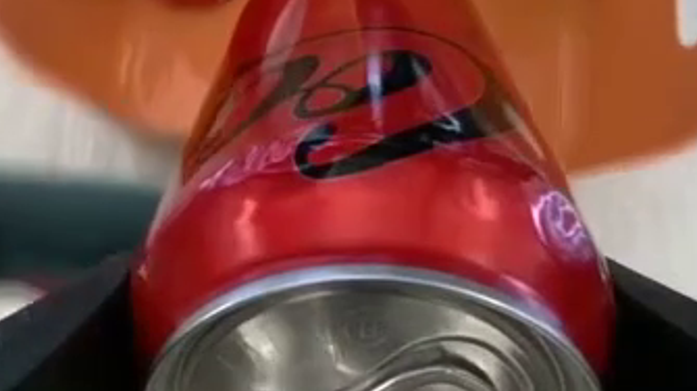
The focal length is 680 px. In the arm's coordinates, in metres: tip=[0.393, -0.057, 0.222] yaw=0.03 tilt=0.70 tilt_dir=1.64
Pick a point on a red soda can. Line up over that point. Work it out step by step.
Red soda can: at (360, 144)
Where the gripper would land: (334, 285)
Offset right in the picture ≈ 0.002 m
Offset up in the picture ≈ 0.012 m
Picture right, in the arm's axes = (cos(yaw), sin(yaw)) = (cos(0.03), sin(0.03)) = (1.000, 0.030)
Picture up, in the arm's axes = (-sin(yaw), cos(yaw)) = (-0.030, 1.000)
Move = offset right · picture right + offset up · picture up = 0.002 · (1.000, 0.030) + 0.012 · (-0.030, 1.000) = (0.002, 0.012) m
Target = tip + move = (0.393, -0.057) + (0.002, 0.012) = (0.395, -0.045) m
Length of the move = √(0.002² + 0.012²) = 0.012 m
Lined up before the move (within 0.02 m)? 0.012 < 0.02, so yes
